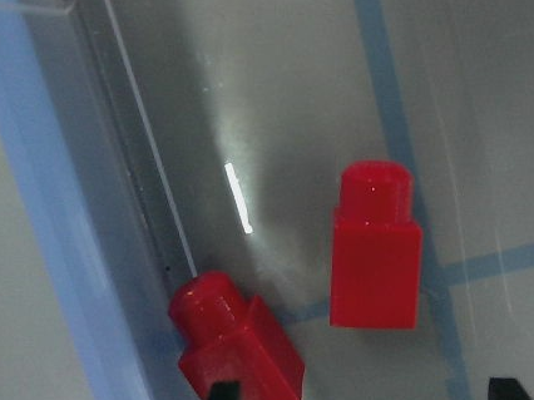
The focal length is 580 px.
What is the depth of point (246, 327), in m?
0.21
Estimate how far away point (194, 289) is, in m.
0.22
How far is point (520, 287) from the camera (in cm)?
24.5
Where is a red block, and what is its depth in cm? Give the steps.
Location: (237, 342)
Endpoints: (188, 381), (277, 322)
Apparent span = √((277 − 188)² + (381 − 322)²) = 107 px
Real span ≈ 4.3 cm
Depth = focal length × real span / apparent span = 580 × 4.3 / 107 = 23.3 cm
